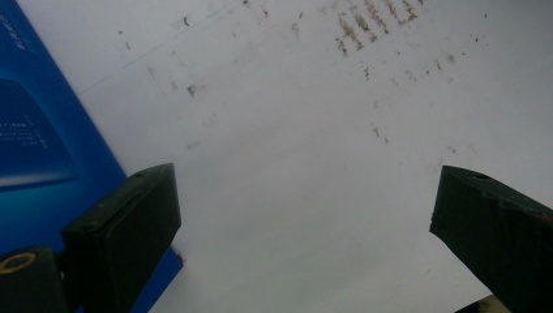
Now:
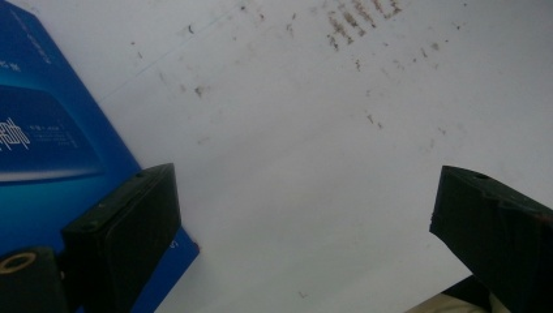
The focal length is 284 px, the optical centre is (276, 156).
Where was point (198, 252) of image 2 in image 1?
[182, 265]
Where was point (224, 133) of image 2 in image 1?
[217, 138]
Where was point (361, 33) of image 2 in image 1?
[373, 38]
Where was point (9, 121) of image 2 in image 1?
out of view
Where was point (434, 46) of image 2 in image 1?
[450, 58]
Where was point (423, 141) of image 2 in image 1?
[431, 159]
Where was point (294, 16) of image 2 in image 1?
[300, 15]
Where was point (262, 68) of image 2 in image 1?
[263, 69]
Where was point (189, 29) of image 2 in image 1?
[185, 21]
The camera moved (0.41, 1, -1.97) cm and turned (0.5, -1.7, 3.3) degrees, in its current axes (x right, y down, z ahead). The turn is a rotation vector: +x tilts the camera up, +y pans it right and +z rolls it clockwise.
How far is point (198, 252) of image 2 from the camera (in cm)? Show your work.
In image 1: (182, 265)
Lens distortion: small
Corrected for the turn = (182, 265) rotated by (-0.5, 1.7, -3.3) degrees = (197, 272)
Parallax in y = 272 - 252 = 20 px
Pixels from centre = 272 - 156 = 116 px
Depth = (focal length × move down - pixels from centre × move ahead) / parallax = (284 × 1 - 116 × (-1.97)) / 20 = (284 - (-228.52)) / 20 = 512.52 / 20 = 25.6 cm
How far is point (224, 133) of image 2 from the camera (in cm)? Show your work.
In image 1: (217, 138)
Lens distortion: small
Corrected for the turn = (217, 138) rotated by (-0.5, 1.7, -3.3) degrees = (225, 144)
Parallax in y = 144 - 133 = 11 px
Pixels from centre = 144 - 156 = -12 px
Depth = (focal length × move down - pixels from centre × move ahead) / parallax = (284 × 1 - (-12) × (-1.97)) / 11 = (284 - 23.64) / 11 = 260.36 / 11 = 23.7 cm
